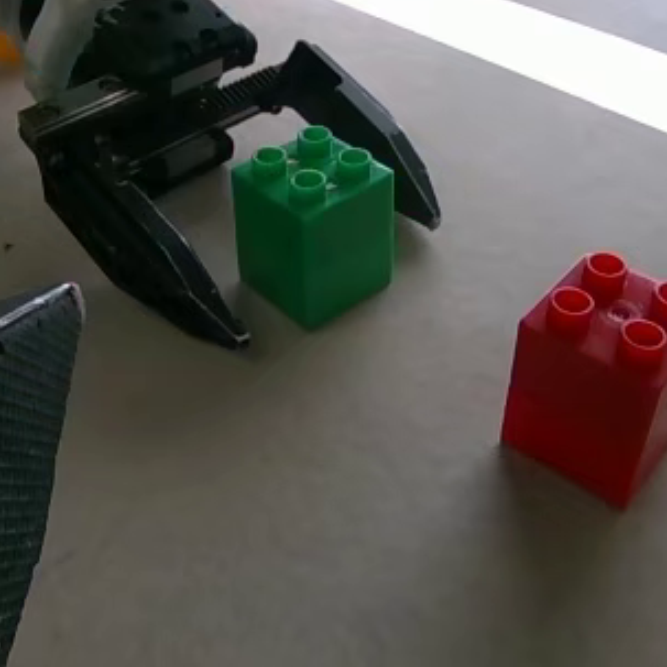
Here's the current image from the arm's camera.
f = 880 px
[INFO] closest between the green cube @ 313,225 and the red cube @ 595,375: the red cube
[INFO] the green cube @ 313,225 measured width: 4.3 cm
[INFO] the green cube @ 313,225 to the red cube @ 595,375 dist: 7.5 cm
